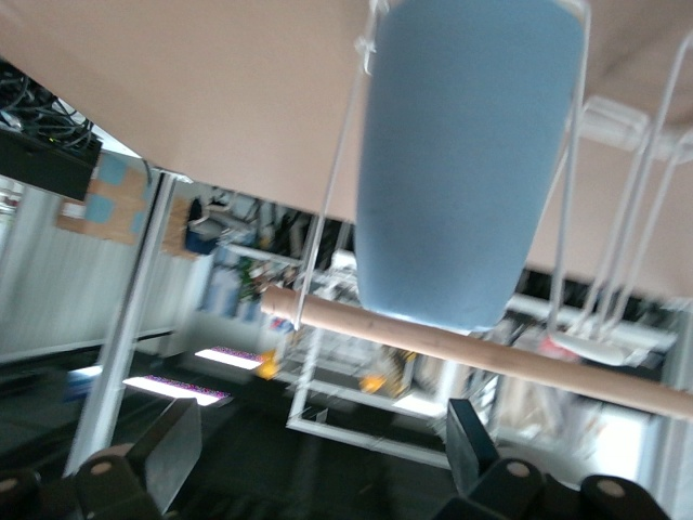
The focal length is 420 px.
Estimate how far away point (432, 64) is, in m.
0.180
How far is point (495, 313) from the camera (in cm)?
20.2
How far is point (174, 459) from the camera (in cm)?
12.8
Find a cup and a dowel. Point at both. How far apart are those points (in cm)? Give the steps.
Cup: pixel (466, 163), depth ≈ 18.2 cm
Dowel: pixel (410, 338), depth ≈ 19.5 cm
Difference in the image plane ≈ 8.2 cm
Depth difference = 19.5 - 18.2 = 1.3 cm
Straight-line distance = sqrt(difference in the image plane^2 + depth difference^2) = sqrt(8.2^2 + 1.3^2) = 8.3 cm
